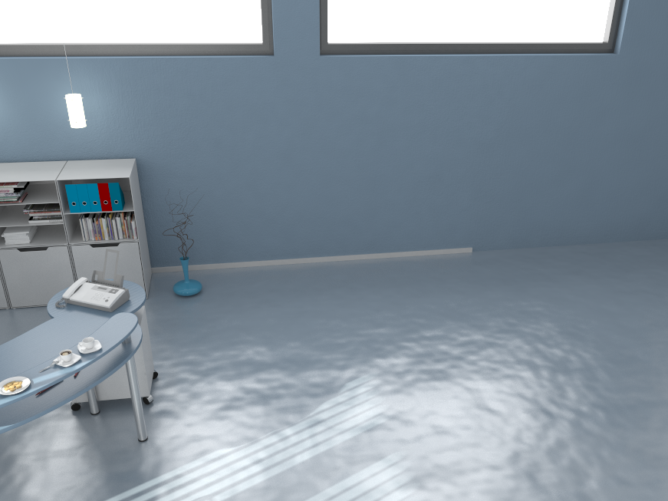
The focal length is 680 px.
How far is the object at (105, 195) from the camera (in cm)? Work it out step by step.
Edge pixels: (102, 182), (107, 211)
Real size ≈ 24.4 cm
Size in the image = √((107 − 102)² + (211 − 182)²) = 29 px
Depth = focal length × real size / size in the image = 680 × 24.4 / 29 = 572.1 cm
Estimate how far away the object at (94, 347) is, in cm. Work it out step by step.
Edge pixels: (78, 348), (102, 345)
Real size ≈ 13.5 cm
Size in the image = √((102 − 78)² + (348 − 345)²) = 24 px
Depth = focal length × real size / size in the image = 680 × 13.5 / 24 = 382.5 cm
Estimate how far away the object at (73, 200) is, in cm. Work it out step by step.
Edge pixels: (70, 184), (74, 213)
Real size ≈ 24.1 cm
Size in the image = √((74 − 70)² + (213 − 184)²) = 29 px
Depth = focal length × real size / size in the image = 680 × 24.1 / 29 = 565.1 cm
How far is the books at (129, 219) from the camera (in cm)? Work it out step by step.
Edge pixels: (129, 212), (133, 238)
Real size ≈ 22.9 cm
Size in the image = √((133 − 129)² + (238 − 212)²) = 26 px
Depth = focal length × real size / size in the image = 680 × 22.9 / 26 = 598.9 cm
